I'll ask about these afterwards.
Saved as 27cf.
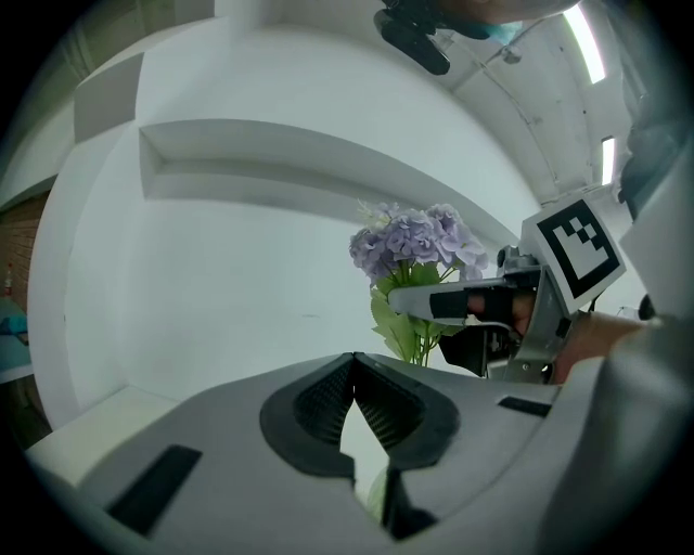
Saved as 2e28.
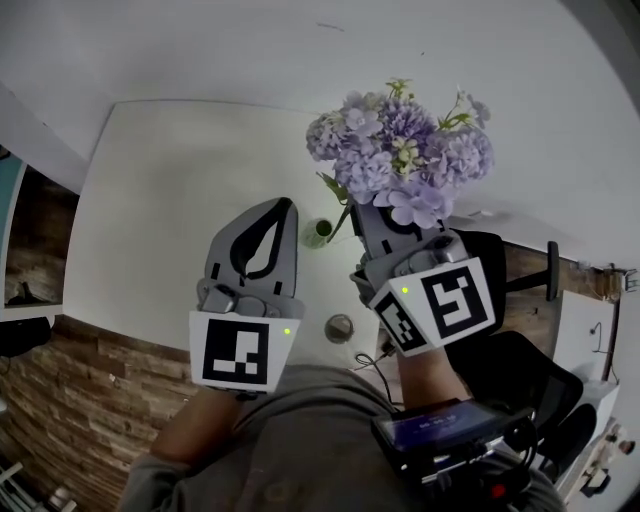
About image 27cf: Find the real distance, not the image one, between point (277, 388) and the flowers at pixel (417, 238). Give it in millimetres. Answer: 144 millimetres
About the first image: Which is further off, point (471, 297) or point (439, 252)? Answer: point (439, 252)
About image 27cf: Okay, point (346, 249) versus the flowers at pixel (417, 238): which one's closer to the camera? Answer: the flowers at pixel (417, 238)
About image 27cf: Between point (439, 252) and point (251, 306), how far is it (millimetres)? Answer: 354 millimetres
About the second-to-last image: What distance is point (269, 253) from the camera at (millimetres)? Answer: 335 millimetres
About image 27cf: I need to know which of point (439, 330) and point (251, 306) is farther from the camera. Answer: point (251, 306)
